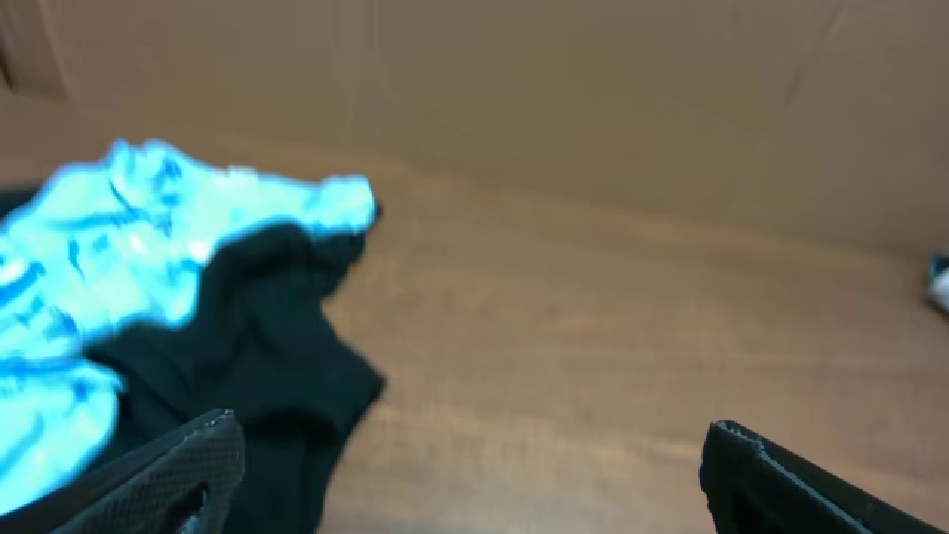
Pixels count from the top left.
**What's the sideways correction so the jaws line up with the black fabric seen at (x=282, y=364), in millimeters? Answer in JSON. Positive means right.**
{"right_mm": -112}

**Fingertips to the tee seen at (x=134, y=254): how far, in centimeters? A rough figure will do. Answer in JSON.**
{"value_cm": 30}

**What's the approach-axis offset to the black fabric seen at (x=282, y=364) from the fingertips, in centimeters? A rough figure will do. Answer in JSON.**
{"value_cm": 15}

